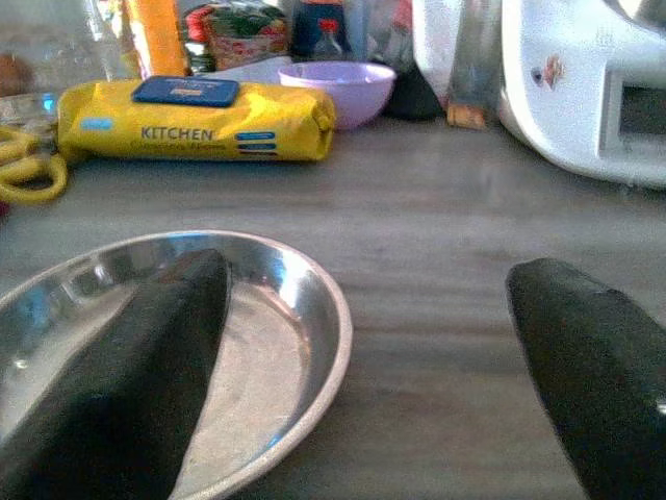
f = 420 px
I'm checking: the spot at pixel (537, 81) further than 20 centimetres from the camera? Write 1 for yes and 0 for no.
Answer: 1
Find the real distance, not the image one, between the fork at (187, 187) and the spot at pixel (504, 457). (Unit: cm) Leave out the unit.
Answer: Not in the image
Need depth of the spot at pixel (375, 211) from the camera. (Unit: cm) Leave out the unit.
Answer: 34.4
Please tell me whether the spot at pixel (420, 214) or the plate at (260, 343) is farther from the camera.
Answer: spot at pixel (420, 214)
